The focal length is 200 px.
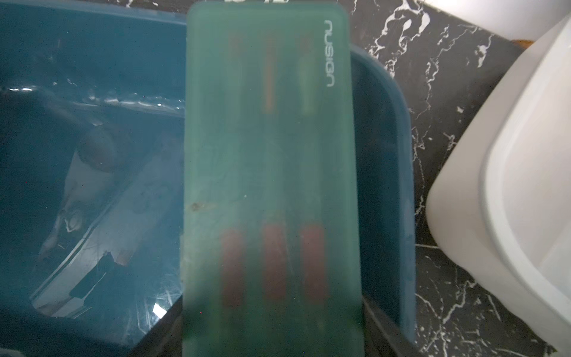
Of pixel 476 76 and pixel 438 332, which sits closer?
pixel 438 332

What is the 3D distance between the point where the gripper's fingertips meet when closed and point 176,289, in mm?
102

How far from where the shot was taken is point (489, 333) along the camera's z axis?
0.499 ft

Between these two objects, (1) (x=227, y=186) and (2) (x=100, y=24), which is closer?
(1) (x=227, y=186)

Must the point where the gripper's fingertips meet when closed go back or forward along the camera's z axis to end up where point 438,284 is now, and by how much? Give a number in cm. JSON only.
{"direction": "forward", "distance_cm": 6.4}

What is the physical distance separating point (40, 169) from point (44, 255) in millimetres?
69

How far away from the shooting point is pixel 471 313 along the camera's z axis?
0.15 metres

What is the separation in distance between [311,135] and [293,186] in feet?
0.07

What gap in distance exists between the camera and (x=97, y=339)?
0.484 feet

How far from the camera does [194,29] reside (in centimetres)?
8.6

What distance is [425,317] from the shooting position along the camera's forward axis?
0.505 ft

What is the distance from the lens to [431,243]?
0.17 metres

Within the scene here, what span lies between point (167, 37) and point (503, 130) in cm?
21.1

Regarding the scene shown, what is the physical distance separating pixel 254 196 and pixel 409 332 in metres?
0.09

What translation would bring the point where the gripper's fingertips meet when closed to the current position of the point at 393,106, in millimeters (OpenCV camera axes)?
(64, -89, 15)

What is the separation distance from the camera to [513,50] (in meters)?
0.21

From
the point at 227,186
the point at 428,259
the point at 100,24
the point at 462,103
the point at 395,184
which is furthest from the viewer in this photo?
the point at 462,103

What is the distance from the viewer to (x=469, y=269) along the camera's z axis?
0.442 ft

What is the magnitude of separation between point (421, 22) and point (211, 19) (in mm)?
243

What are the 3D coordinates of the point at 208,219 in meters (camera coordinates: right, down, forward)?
(-0.025, 0.013, 0.074)

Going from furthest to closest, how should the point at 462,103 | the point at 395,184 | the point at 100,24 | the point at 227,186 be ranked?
the point at 462,103
the point at 100,24
the point at 395,184
the point at 227,186

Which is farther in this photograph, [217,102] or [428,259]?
[428,259]

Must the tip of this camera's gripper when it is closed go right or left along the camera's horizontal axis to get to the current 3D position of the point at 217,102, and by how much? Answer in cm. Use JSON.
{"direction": "left", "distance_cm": 2.5}

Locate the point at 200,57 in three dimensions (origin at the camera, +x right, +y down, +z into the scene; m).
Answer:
(-0.032, -0.049, 0.085)

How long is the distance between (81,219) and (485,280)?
29.9 centimetres

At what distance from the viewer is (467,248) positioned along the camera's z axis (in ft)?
0.39

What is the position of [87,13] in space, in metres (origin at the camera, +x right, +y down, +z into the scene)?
(-0.120, -0.099, 0.127)
